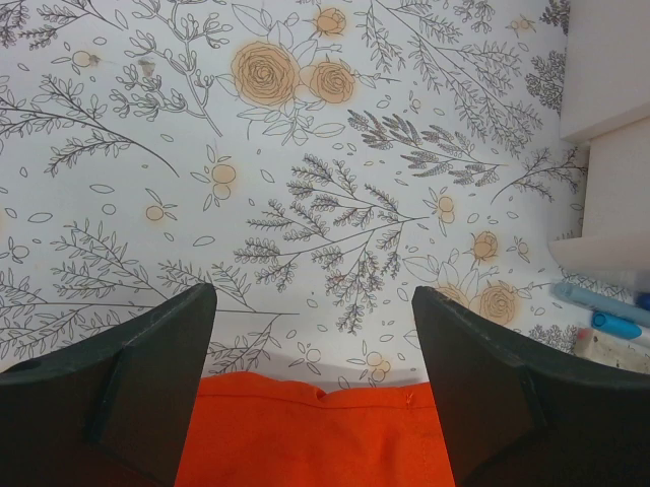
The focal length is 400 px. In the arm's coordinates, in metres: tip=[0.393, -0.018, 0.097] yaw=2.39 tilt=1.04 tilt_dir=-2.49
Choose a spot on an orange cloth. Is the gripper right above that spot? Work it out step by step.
Orange cloth: at (265, 431)
Spot straight below the gripper: (277, 297)
Offset right in the picture ≈ -0.011 m
Offset up in the picture ≈ -0.062 m
Picture right, in the arm's axes = (cos(yaw), sin(yaw)) = (cos(2.39), sin(2.39)) = (-0.731, 0.683)
Picture up, in the arm's axes = (-sin(yaw), cos(yaw)) = (-0.683, -0.731)
Move = offset right × picture right + offset up × picture up = -0.011 × (-0.731, 0.683) + (-0.062) × (-0.683, -0.731) = (0.050, 0.038) m
Target = tip + move = (0.393, -0.018) + (0.050, 0.038) = (0.443, 0.020) m
Distance to move = √(0.050² + 0.038²) = 0.063 m
Lined up (within 0.02 m)? 0.063 ≥ 0.02, so no
